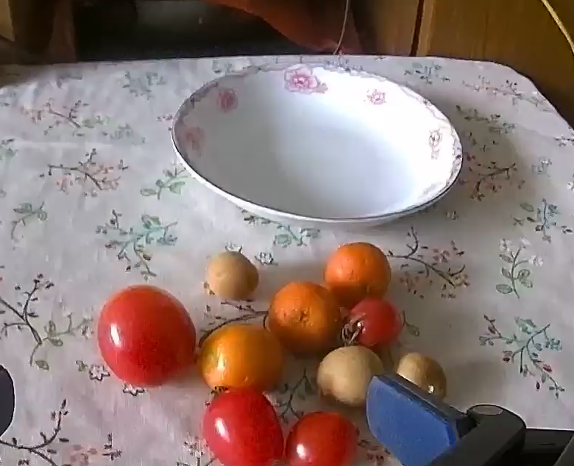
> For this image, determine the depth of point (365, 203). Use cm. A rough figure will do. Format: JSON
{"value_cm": 34}
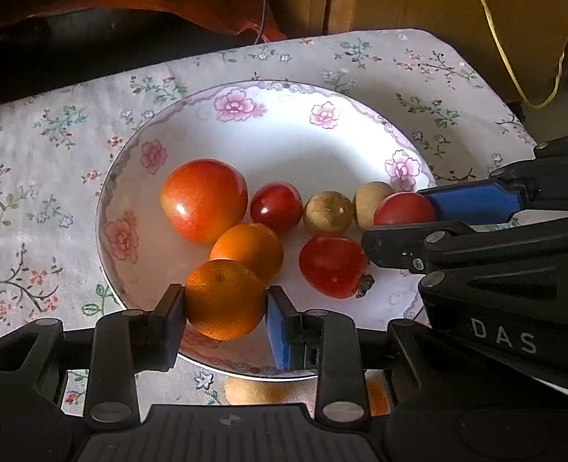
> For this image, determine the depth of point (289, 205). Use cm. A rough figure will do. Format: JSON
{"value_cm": 21}
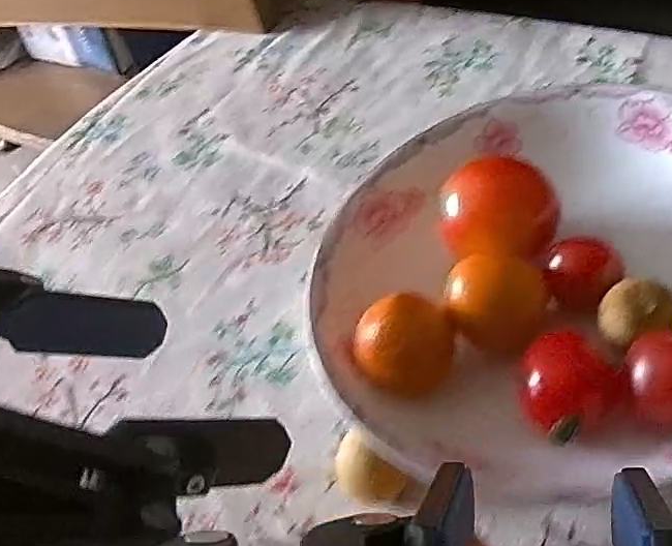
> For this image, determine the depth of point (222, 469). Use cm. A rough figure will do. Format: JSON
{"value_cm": 18}
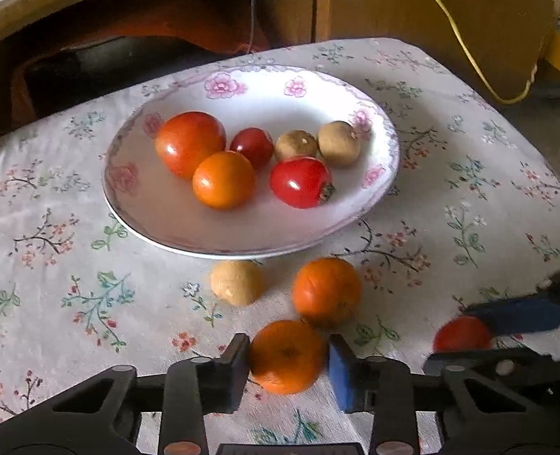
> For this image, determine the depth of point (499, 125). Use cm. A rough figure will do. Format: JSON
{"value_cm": 27}
